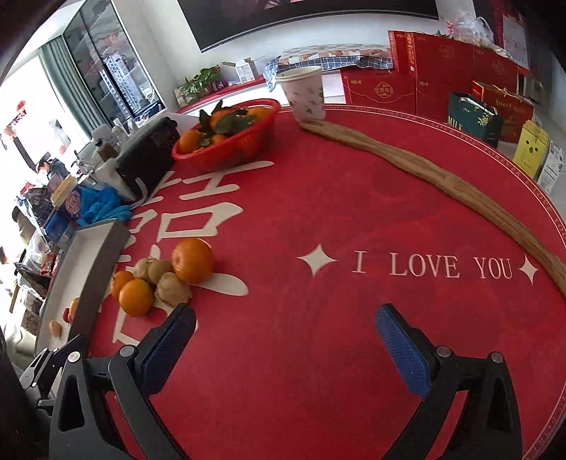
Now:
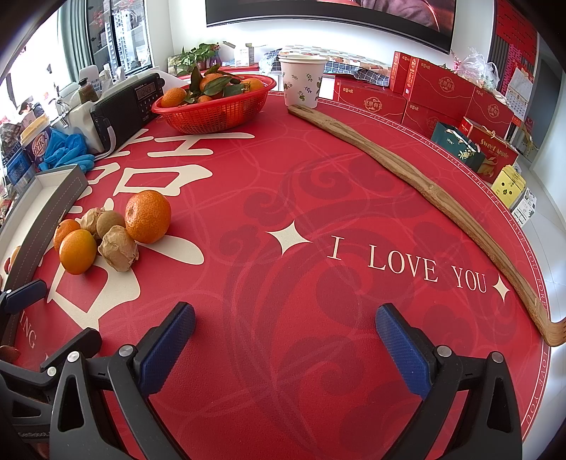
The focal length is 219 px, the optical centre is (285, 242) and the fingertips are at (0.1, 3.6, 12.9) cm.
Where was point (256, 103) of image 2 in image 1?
[267, 130]
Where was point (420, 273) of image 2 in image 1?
[441, 271]
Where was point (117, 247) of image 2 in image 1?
[172, 291]
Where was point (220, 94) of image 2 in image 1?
[231, 130]
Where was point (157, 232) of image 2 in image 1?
[204, 274]
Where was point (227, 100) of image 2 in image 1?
[239, 136]
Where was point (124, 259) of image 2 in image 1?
[179, 300]
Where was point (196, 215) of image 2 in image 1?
[234, 251]
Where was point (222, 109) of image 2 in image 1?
[237, 145]
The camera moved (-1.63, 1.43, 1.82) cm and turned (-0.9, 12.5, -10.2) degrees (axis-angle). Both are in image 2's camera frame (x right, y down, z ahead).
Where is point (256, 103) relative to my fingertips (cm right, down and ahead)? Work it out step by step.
In image 1: (267, 130)
Lens distortion: too large to triangulate
Depth by eye ≈ 22.4 cm
Right of the camera ≈ -3.4 cm
Down from the camera ≈ -16.7 cm
From the fingertips = (right, down, depth) − fingertips = (-3.4, -16.7, 22.4) − (0.1, 3.6, 12.9) = (-3.5, -20.3, 9.5) cm
Would closing now pinch that exact spot? no
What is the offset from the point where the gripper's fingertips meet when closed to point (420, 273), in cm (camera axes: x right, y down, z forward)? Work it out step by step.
In image 1: (441, 271)
Lens distortion: too large to triangulate
Depth by eye ≈ 12.8 cm
Right of the camera ≈ 9.2 cm
Down from the camera ≈ 2.1 cm
From the fingertips = (right, down, depth) − fingertips = (9.2, 2.1, 12.8) − (0.1, 3.6, 12.9) = (9.1, -1.5, -0.1) cm
Would closing now pinch that exact spot? no
